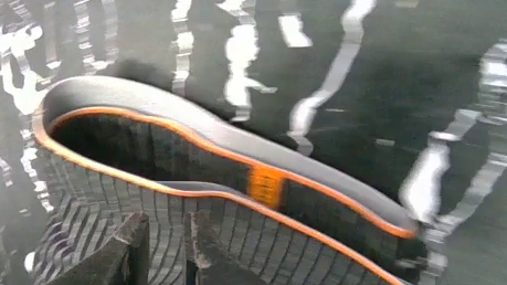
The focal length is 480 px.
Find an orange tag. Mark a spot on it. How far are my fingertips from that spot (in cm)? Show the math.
Where the fingertips would meet: at (163, 220), depth ≈ 14.9 cm
Orange tag: at (264, 189), depth ≈ 17.7 cm
Forward = object depth - fingertip depth = 17.7 - 14.9 = 2.8 cm
Right of the fingertips ≈ 3.6 cm
Down from the fingertips ≈ -0.8 cm
Total distance = √(forward² + right² + down²) = √(2.8² + 3.6² + (-0.8)²) = 4.6 cm
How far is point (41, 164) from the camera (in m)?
0.255
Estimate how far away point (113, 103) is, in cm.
20.0
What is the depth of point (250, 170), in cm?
17.7
